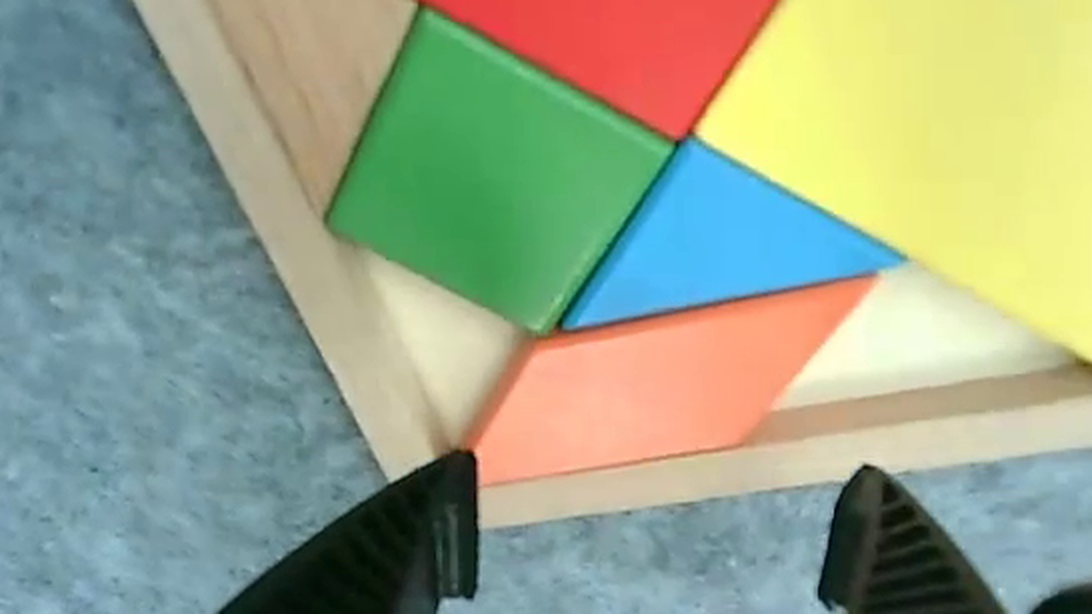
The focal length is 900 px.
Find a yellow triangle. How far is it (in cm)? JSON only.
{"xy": [957, 73], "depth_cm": 10.8}
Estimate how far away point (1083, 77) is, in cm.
10.7
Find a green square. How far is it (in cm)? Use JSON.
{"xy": [493, 191], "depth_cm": 12.2}
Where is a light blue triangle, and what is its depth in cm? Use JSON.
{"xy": [725, 241], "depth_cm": 12.2}
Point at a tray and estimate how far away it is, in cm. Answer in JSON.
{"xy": [253, 169], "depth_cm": 12.6}
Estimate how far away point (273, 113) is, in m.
0.124
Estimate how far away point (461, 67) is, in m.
0.114
